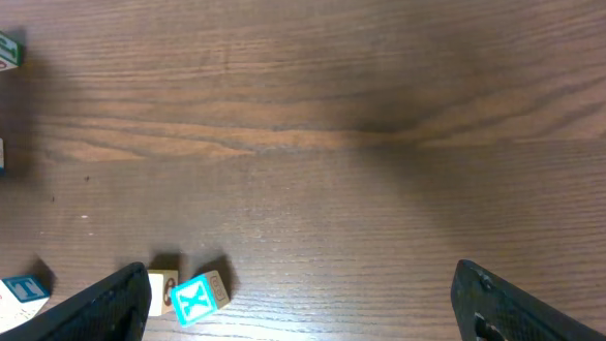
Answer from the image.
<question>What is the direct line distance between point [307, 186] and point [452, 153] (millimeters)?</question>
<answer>123 millimeters</answer>
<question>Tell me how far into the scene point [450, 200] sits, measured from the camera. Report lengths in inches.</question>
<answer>10.8 inches</answer>
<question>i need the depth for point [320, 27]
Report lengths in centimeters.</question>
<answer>31.4 centimeters</answer>
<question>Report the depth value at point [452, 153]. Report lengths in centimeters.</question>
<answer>28.0 centimeters</answer>
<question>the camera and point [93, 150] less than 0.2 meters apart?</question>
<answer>No</answer>
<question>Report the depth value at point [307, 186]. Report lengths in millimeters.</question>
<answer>287 millimeters</answer>
